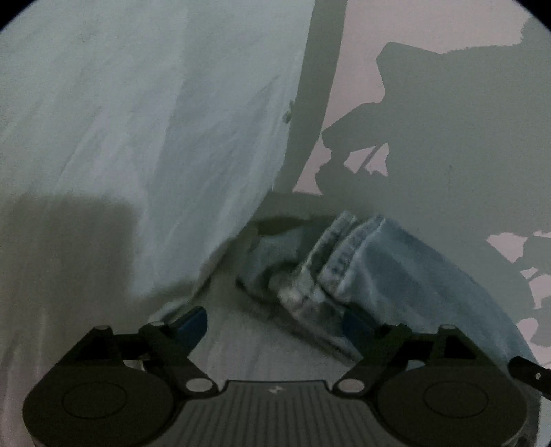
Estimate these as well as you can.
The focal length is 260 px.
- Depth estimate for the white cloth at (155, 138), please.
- 5.2 inches
